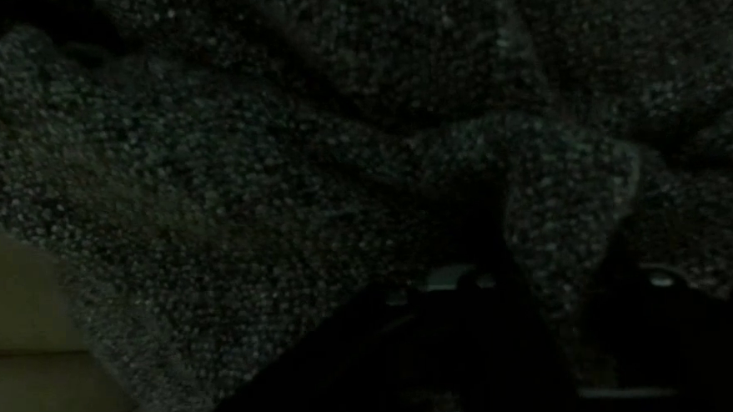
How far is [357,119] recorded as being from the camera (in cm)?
14.7

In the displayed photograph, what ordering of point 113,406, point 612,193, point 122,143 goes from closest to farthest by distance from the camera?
point 612,193
point 122,143
point 113,406

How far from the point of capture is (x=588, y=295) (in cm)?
12.4

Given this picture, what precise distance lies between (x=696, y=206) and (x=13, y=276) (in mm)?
488

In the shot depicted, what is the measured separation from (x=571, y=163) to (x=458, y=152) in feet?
0.081

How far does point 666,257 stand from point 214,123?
110 millimetres

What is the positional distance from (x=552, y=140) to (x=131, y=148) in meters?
0.091

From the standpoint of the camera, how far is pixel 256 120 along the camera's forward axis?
0.466ft

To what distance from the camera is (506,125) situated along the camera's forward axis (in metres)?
0.130

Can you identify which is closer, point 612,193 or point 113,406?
point 612,193

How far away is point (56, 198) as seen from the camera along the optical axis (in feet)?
0.501

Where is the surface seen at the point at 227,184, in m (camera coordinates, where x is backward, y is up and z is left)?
(-0.138, 0.005, 0.030)

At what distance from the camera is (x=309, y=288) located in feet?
0.477

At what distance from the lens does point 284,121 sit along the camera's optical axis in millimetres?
143

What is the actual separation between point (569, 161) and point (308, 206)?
0.057 m

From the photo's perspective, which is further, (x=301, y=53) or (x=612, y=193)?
(x=301, y=53)

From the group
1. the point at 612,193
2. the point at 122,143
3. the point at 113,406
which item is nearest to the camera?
the point at 612,193

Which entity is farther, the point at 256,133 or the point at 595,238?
the point at 256,133

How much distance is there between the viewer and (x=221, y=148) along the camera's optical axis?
139mm

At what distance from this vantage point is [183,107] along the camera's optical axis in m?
0.142

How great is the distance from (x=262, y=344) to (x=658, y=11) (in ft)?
0.440

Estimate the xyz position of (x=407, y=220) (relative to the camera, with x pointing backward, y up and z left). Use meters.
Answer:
(-0.140, -0.003, -0.010)

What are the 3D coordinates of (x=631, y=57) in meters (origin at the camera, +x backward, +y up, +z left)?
(-0.159, 0.041, -0.072)
